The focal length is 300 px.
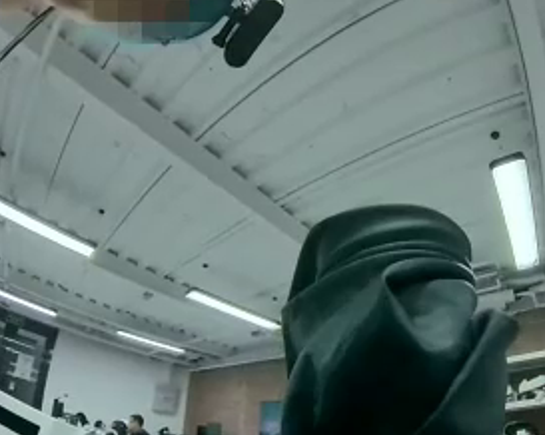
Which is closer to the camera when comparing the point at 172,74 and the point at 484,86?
the point at 484,86

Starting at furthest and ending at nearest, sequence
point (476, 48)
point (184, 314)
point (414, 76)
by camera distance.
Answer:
point (184, 314) > point (414, 76) > point (476, 48)

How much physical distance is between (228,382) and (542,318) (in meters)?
5.856

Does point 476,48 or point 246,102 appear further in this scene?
point 246,102

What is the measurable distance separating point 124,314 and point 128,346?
3.732ft

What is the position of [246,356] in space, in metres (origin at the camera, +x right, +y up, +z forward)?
(-0.625, -2.613, 5.681)

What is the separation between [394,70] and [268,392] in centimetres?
513.3

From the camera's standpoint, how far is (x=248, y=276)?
361.4cm

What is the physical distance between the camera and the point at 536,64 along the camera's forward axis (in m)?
1.018

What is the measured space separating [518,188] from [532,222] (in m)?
0.366

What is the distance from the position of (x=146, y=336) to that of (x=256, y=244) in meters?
3.667

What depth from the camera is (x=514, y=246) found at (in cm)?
170.3

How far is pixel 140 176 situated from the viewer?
2575mm

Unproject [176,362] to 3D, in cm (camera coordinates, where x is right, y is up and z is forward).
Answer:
(-219.4, -289.5, 624.3)

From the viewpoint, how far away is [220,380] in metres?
6.166

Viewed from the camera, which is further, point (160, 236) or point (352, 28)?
point (160, 236)

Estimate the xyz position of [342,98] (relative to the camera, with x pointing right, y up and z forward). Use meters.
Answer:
(0.361, 0.693, 1.753)

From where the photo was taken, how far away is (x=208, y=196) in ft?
8.638

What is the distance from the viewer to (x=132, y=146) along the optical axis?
7.693ft

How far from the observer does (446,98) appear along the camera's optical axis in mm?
1543

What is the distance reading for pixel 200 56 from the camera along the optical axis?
1750mm

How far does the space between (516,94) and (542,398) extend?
7.815 ft

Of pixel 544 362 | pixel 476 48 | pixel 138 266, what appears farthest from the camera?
pixel 138 266
